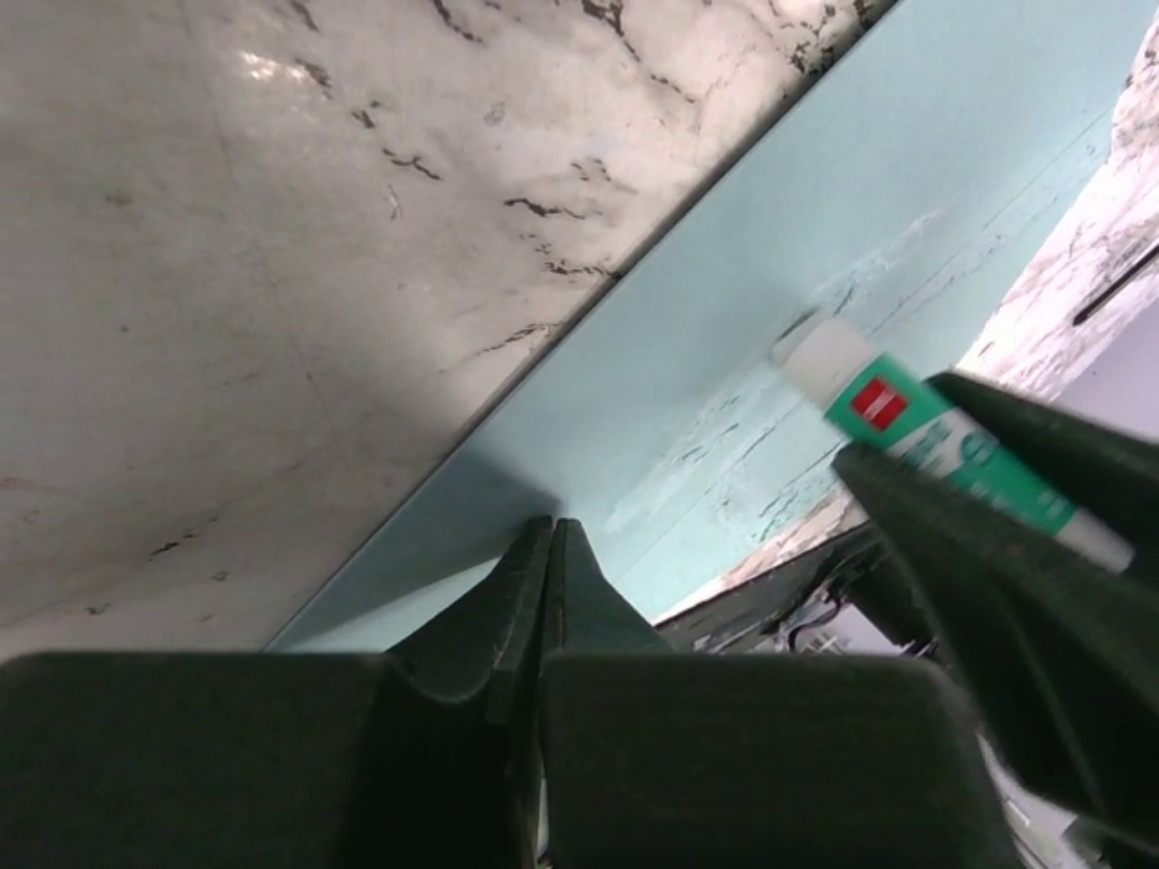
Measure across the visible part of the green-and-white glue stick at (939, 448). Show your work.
Real size ≈ 7.1 cm
Opposite edges: (785, 334), (1083, 555)
Size in pixels = sqrt((1083 - 785)^2 + (555 - 334)^2) = 371 px
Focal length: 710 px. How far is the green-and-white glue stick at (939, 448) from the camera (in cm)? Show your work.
Distance from the camera = focal length * real size / size in pixels = 710 * 7.1 / 371 = 13.6 cm
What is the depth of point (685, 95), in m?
0.09
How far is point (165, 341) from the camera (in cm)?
6.8
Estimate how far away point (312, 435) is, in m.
0.09
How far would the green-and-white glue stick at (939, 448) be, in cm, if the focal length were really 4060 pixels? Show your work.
Distance from the camera = focal length * real size / size in pixels = 4060 * 7.1 / 371 = 77.7 cm
